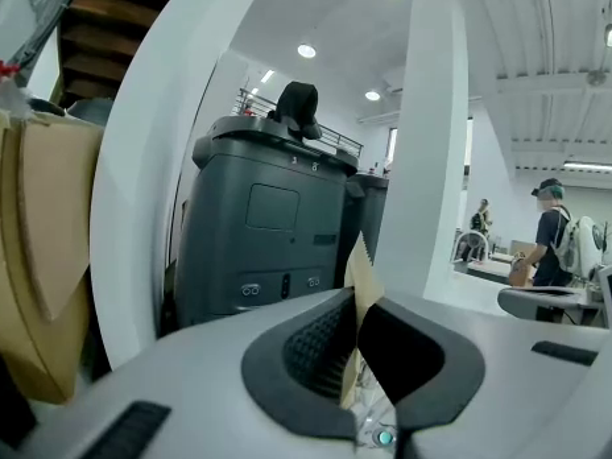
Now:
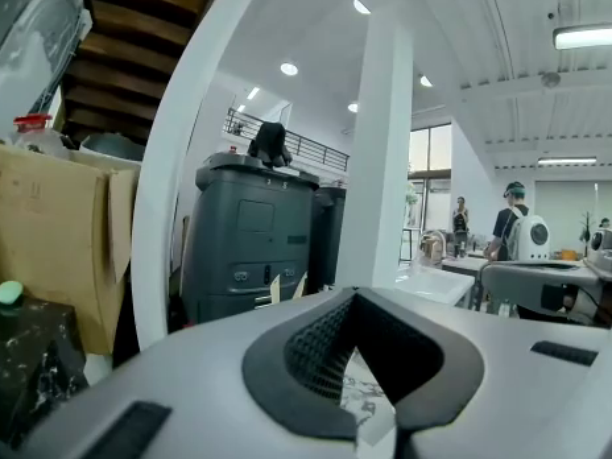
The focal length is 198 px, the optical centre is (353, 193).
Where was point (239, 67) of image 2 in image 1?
[255, 45]
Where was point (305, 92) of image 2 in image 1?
[322, 77]
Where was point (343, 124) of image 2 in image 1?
[359, 112]
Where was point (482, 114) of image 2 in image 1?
[513, 109]
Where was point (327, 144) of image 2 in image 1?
[341, 132]
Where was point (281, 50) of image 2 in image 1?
[301, 29]
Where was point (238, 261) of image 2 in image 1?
[247, 269]
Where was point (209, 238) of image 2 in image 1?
[207, 235]
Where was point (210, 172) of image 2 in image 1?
[212, 142]
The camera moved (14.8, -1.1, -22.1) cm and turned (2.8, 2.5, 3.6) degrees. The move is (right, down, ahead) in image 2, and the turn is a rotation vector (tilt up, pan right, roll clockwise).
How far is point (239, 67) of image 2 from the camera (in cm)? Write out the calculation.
Same point in image 1: (255, 45)
Lens distortion: too large to triangulate
Estimated depth ~ 492.5 cm
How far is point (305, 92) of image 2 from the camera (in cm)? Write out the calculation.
Same point in image 1: (322, 77)
Lens distortion: too large to triangulate
Estimated depth ~ 641.1 cm
